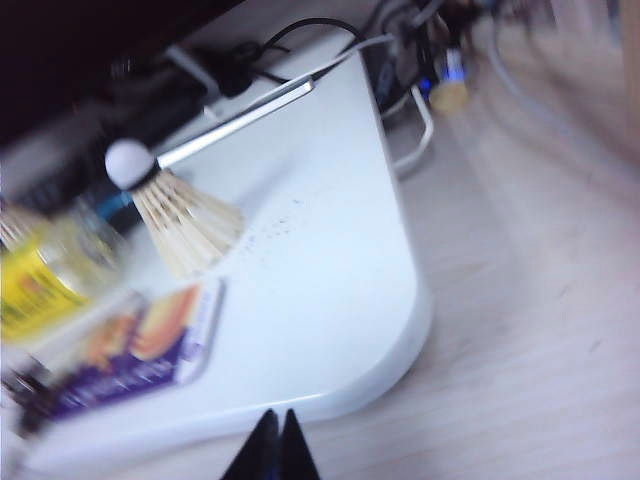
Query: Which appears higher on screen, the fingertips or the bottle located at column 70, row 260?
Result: the bottle located at column 70, row 260
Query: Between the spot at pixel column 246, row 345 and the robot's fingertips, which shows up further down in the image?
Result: the robot's fingertips
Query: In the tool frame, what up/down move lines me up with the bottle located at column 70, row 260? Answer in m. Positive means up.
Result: -0.095
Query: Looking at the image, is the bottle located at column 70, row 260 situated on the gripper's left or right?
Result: left
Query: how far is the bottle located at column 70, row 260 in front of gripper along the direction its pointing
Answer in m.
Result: 0.194
